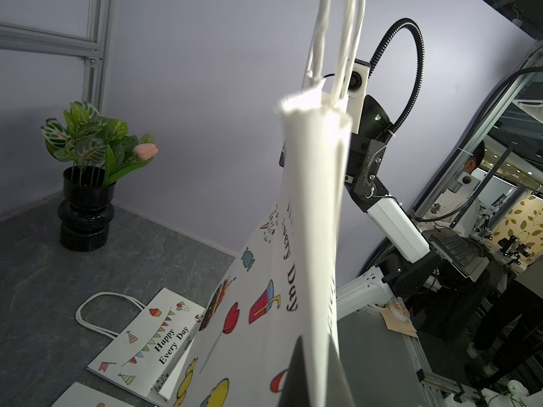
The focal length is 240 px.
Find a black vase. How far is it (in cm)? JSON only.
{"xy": [86, 209], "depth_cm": 55.5}
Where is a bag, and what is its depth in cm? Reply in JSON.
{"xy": [136, 362], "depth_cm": 47.1}
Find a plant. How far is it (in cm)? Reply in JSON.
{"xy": [93, 143], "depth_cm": 52.5}
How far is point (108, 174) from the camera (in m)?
0.547
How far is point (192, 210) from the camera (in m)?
0.795
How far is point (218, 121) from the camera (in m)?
0.696
